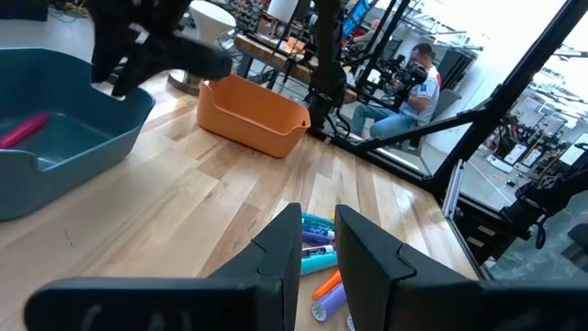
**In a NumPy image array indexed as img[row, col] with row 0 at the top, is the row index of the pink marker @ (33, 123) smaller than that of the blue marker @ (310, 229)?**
yes

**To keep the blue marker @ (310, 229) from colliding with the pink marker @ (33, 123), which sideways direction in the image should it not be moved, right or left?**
left

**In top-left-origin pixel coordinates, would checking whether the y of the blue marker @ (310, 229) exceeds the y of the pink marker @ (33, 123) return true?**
yes

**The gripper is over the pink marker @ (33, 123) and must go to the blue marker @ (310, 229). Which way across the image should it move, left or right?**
right

